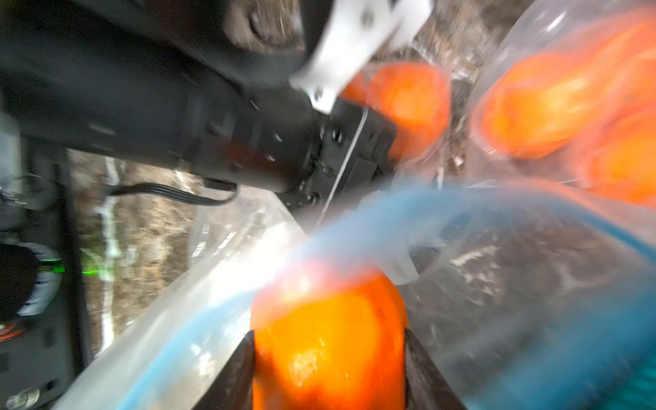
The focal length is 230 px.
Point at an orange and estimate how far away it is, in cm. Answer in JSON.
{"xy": [329, 349], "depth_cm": 7.2}
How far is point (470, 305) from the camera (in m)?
0.181
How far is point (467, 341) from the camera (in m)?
0.174
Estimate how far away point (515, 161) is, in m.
0.197
